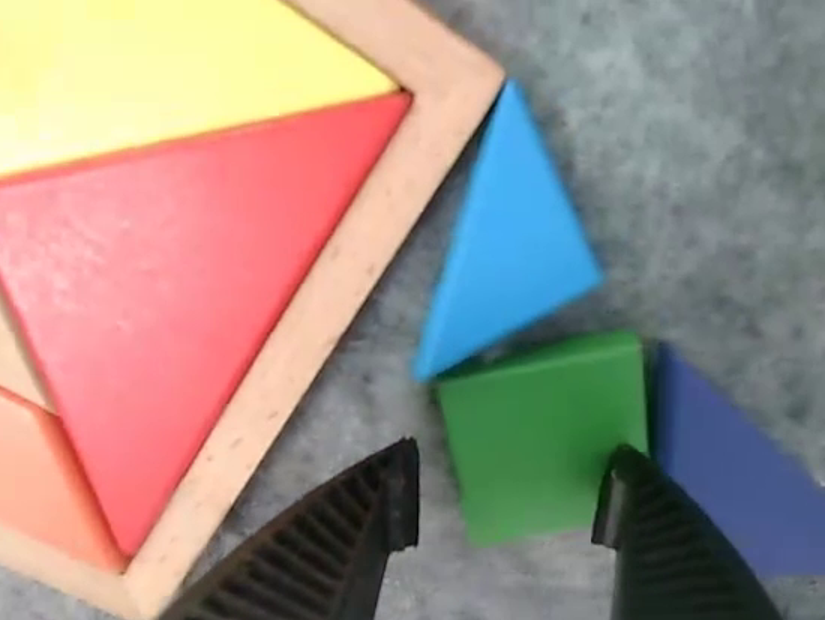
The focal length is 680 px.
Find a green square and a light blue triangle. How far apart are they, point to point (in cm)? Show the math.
Green square: pixel (542, 431), depth ≈ 12.1 cm
Light blue triangle: pixel (506, 243), depth ≈ 10.5 cm
Offset in the image plane ≈ 3.2 cm
Depth offset = 12.1 - 10.5 = 1.6 cm
Straight-line distance = √(offset in the image plane² + depth offset²) = √(3.2² + 1.6²) = 3.6 cm
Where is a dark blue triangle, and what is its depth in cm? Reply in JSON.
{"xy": [740, 478], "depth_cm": 12.7}
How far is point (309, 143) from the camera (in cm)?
10.1
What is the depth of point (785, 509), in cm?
12.9
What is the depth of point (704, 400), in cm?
12.1
